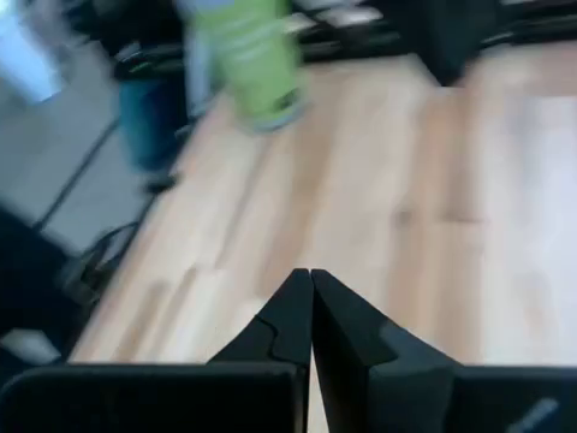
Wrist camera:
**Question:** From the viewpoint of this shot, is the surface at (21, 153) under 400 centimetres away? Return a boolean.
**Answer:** True

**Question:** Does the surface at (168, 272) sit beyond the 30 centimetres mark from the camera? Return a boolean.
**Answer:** True

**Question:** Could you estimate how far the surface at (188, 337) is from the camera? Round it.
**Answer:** ~40 centimetres.

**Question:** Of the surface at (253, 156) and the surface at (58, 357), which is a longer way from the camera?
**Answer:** The surface at (253, 156).

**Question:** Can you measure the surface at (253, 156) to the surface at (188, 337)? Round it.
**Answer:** ~25 centimetres.

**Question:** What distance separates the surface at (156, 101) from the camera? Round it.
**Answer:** ~121 centimetres.

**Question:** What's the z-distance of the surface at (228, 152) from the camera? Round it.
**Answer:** ~56 centimetres.

